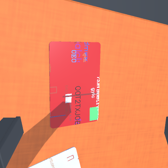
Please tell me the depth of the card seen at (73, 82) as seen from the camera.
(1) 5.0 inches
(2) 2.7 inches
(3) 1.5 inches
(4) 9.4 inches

4

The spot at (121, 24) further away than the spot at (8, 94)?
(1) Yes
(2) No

1

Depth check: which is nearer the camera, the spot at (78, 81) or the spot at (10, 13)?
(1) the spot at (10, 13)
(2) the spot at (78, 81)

1

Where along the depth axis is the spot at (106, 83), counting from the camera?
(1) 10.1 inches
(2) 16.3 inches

1

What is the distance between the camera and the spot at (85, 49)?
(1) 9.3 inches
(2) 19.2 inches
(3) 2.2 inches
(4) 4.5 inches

1

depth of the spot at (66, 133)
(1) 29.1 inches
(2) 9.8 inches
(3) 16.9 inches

2

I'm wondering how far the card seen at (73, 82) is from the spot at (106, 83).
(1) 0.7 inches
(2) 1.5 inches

2

